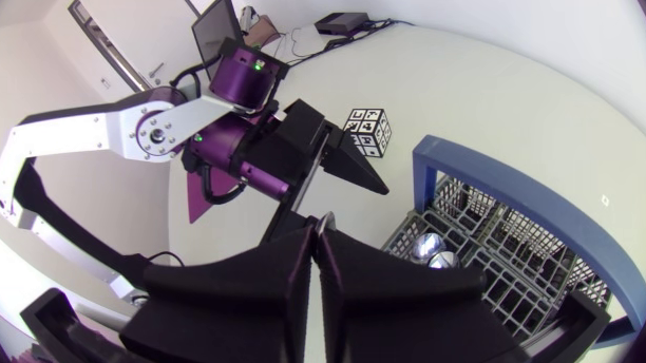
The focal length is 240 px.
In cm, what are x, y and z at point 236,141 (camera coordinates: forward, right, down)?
(19.7, -7.5, -3.4)

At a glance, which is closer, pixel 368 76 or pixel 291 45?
pixel 368 76

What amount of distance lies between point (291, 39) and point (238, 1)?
132.7cm

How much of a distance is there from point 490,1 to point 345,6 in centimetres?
67.8

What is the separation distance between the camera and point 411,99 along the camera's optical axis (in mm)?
449

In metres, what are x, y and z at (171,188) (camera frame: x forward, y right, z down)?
(0.703, -0.515, 0.029)

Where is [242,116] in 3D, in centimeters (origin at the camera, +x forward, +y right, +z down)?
(20.8, -7.5, -6.0)

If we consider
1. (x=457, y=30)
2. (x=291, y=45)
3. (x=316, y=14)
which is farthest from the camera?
(x=316, y=14)

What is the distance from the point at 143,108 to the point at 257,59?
105 millimetres

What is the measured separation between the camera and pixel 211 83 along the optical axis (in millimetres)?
181

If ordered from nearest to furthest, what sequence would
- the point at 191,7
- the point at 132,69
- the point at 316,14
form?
the point at 316,14
the point at 132,69
the point at 191,7

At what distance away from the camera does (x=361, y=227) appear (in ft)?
1.138

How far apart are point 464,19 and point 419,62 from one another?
21.6 cm

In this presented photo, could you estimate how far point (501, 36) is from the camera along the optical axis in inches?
15.59

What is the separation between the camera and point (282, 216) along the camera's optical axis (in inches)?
7.48

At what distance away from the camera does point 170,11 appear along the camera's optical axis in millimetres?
1353

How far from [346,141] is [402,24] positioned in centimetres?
69.4

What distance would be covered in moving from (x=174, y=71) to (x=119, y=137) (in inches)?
75.27

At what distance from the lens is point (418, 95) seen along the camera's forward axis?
1.462 ft

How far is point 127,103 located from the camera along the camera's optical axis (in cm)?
15.2

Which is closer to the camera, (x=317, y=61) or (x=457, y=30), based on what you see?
(x=457, y=30)

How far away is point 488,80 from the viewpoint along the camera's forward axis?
1.253ft

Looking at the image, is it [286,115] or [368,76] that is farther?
[368,76]
